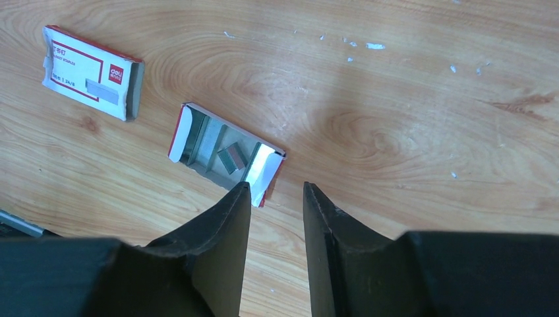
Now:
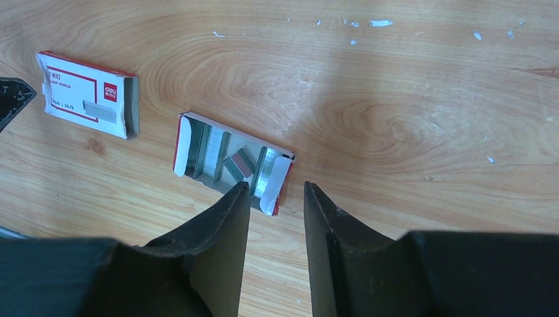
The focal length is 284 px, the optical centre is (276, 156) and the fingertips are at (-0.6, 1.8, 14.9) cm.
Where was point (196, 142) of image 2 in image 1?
[194, 131]
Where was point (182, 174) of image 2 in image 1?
[177, 161]
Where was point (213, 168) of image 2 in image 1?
[207, 157]
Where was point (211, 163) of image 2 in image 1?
[205, 153]
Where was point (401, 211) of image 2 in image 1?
[374, 213]
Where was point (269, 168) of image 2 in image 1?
[260, 163]
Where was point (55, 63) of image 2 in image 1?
[61, 38]
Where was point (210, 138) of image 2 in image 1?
[207, 129]
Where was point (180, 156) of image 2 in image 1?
[177, 143]
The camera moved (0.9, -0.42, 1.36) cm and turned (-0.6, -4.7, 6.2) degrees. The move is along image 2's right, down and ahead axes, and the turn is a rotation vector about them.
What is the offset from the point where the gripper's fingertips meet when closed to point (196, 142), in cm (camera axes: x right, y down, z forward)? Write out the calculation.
Same point in image 1: (194, 131)
Lens distortion: small
With the camera's turn undone = (194, 131) rotated by (0.6, 4.7, -6.2) degrees = (216, 136)
Shift in x = 216 − 196 = 20 px
Pixels from centre = 216 − 276 = -60 px
Depth = (focal length × move right − pixels from centre × move ahead) ÷ shift = (284 × 0.9 − (-60) × 1.36) ÷ 20 = (255.6 − (-81.6)) ÷ 20 = 337.2 ÷ 20 = 16.9 cm
Right of the camera = (x − centre x) × depth ÷ focal length = (196 − 276) × 16.9 ÷ 284 = -4.8 cm
Down from the camera = (y − centre y) × depth ÷ focal length = (142 − 156) × 16.9 ÷ 284 = -0.8 cm
From the fingertips = (right, down, depth) − fingertips = (-4.8, -0.8, 16.9) − (-0.6, 1.8, 14.9) = (-4.2, -2.6, 2.0) cm
Between the fingers? no
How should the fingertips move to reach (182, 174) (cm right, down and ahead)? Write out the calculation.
Same point in image 1: (177, 161)
Lens distortion: small
With the camera's turn undone = (177, 161) rotated by (0.6, 4.7, -6.2) degrees = (203, 167)
Shift in x = 203 − 182 = 21 px
Pixels from centre = 203 − 276 = -73 px
Depth = (focal length × move right − pixels from centre × move ahead) ÷ shift = (284 × 0.9 − (-73) × 1.36) ÷ 21 = (255.6 − (-99.28)) ÷ 21 = 354.88 ÷ 21 = 16.9 cm
Right of the camera = (x − centre x) × depth ÷ focal length = (182 − 276) × 16.9 ÷ 284 = -5.6 cm
Down from the camera = (y − centre y) × depth ÷ focal length = (174 − 156) × 16.9 ÷ 284 = 1.1 cm
From the fingertips = (right, down, depth) − fingertips = (-5.6, 1.1, 16.9) − (-0.6, 1.8, 14.9) = (-5.0, -0.7, 2.0) cm
Between the fingers? no
